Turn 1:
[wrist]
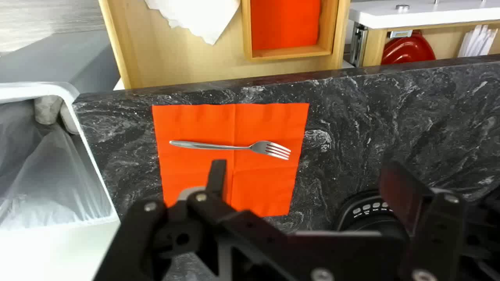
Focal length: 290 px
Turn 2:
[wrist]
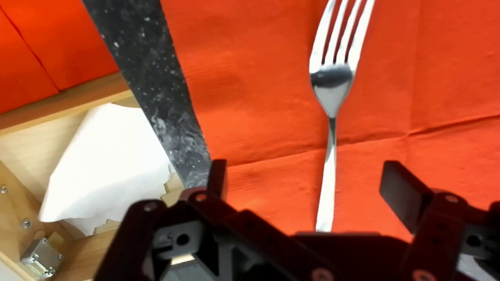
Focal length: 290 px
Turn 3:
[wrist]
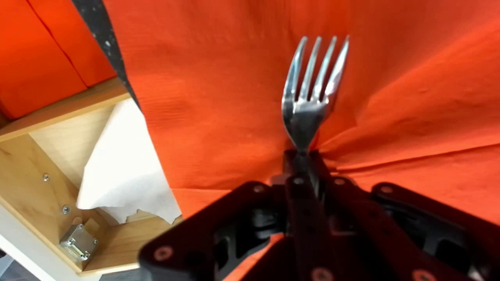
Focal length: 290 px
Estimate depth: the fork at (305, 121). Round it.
around 16 cm

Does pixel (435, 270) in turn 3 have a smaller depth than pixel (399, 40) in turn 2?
yes

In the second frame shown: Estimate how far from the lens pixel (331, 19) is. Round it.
around 15 cm

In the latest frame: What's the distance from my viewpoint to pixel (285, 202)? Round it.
around 11 cm

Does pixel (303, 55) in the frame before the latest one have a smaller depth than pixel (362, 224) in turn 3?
no

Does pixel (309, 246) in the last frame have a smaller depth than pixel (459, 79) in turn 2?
yes

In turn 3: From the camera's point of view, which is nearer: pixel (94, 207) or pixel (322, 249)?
pixel (322, 249)

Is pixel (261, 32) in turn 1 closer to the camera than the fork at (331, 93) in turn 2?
no

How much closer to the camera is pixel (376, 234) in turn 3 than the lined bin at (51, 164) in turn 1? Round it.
81 cm

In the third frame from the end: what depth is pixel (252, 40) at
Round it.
around 53 cm

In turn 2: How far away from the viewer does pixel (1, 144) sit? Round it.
around 35 cm

